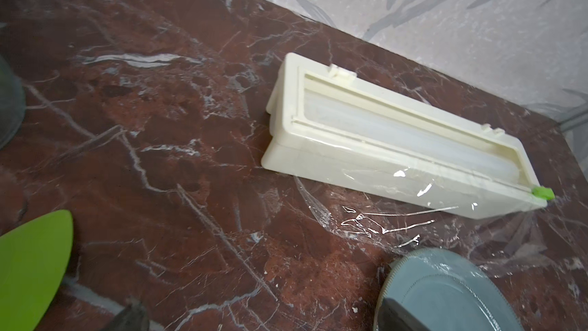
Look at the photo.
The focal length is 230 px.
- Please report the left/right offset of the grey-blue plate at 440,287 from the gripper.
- right by 20.4 centimeters
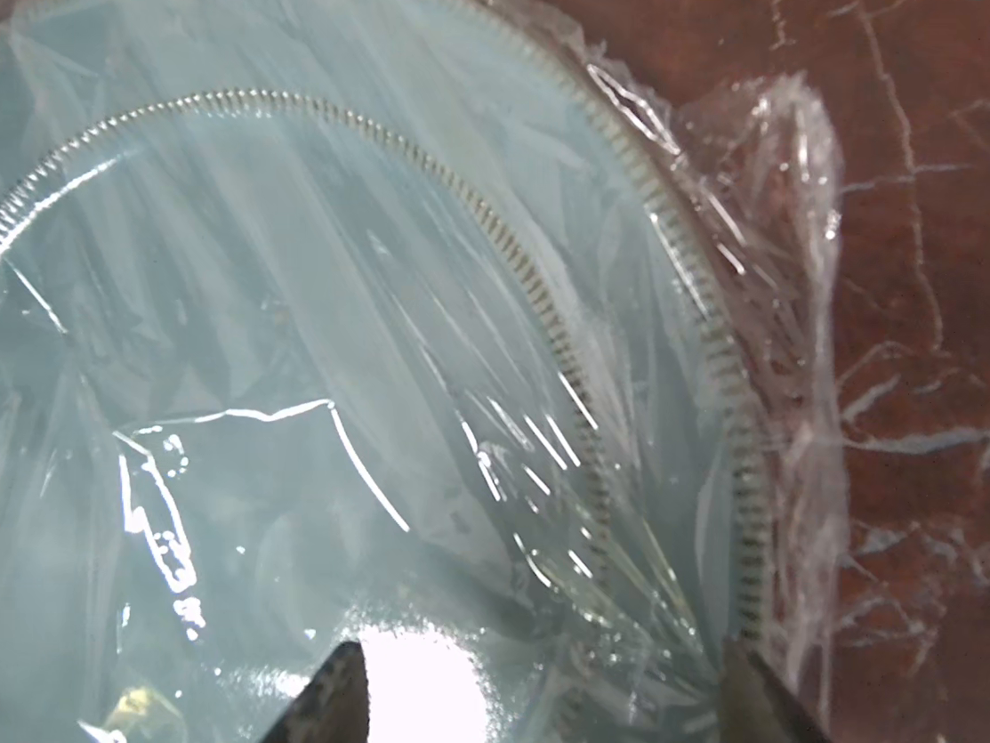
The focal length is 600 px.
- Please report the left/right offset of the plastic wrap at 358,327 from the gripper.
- left by 3.8 centimeters
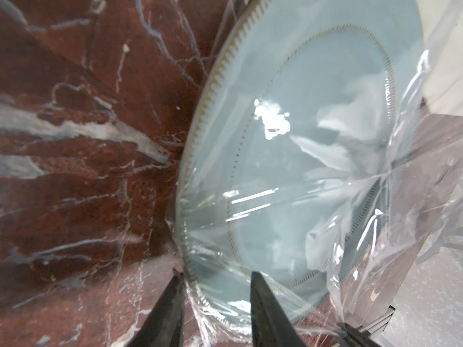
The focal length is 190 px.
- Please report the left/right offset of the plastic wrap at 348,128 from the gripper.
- right by 8.6 centimeters
